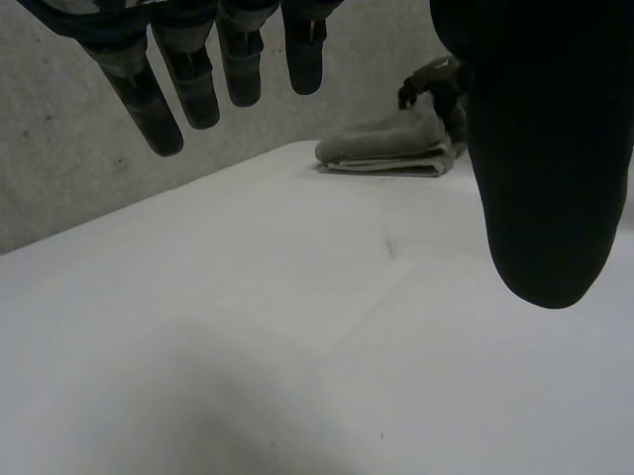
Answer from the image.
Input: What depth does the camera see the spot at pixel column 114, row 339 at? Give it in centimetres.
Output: 32.0 cm
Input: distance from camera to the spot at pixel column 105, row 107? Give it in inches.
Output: 24.8 in
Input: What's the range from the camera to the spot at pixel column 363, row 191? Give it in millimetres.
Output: 552 mm
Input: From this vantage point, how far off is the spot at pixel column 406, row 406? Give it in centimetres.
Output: 21.8 cm
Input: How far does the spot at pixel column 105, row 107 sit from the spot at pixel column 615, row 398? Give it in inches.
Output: 28.6 in
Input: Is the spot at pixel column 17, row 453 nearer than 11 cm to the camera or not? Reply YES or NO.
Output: NO
